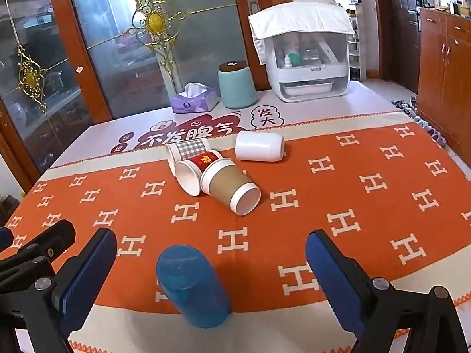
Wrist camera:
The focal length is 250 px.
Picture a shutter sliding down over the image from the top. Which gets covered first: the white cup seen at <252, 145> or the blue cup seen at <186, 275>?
the white cup
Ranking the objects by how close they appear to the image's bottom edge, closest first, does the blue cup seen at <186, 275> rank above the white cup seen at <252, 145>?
yes
